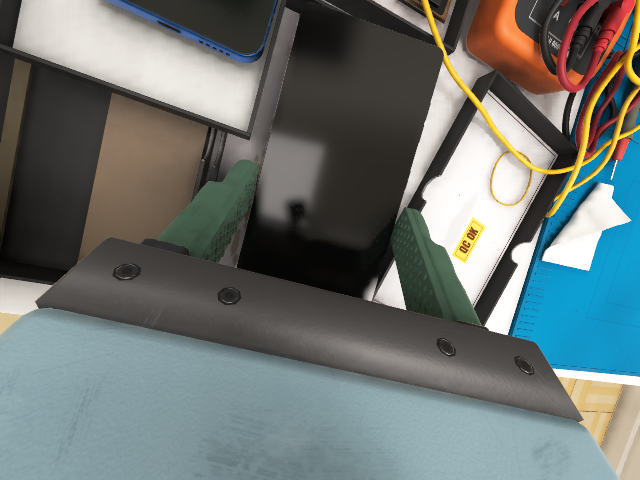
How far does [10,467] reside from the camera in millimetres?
32

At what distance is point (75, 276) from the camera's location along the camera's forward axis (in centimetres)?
5.3

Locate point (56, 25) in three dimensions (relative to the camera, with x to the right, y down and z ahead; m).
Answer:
(-0.110, -0.089, 0.117)

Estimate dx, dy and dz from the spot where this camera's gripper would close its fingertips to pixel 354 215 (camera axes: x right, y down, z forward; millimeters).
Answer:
(14, 8, 0)

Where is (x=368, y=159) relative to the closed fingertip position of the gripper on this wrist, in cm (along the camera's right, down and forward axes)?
(2.1, -2.2, -0.2)

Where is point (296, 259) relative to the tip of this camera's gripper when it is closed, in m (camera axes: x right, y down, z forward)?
(-0.017, 0.031, 0.000)

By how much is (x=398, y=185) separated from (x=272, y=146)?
70 millimetres

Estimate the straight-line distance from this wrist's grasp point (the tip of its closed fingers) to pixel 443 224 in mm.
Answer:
102

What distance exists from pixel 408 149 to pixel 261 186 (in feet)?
0.27

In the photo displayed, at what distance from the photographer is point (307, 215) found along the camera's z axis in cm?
15.0

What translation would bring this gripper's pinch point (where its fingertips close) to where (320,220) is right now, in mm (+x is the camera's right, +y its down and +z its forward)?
(-4, 10, -1)

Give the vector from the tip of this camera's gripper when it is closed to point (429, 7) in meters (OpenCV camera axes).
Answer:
(0.058, -0.112, 0.009)

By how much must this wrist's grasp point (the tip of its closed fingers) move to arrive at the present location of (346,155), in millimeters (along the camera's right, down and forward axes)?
(9, -24, -3)

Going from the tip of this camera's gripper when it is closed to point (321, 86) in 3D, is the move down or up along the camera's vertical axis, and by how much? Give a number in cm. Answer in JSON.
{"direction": "up", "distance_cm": 5.8}

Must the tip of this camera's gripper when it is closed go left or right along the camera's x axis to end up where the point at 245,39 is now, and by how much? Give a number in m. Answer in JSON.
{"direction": "left", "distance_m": 0.037}

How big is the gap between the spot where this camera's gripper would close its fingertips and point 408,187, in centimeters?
7.4

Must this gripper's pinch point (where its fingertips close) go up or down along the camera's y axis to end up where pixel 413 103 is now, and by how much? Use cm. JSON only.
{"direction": "up", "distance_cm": 5.1}

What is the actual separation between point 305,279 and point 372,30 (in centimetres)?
13.3

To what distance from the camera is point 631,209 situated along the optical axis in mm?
256

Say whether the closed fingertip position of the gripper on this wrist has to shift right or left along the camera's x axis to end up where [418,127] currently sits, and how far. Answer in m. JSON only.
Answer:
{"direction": "right", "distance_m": 0.048}
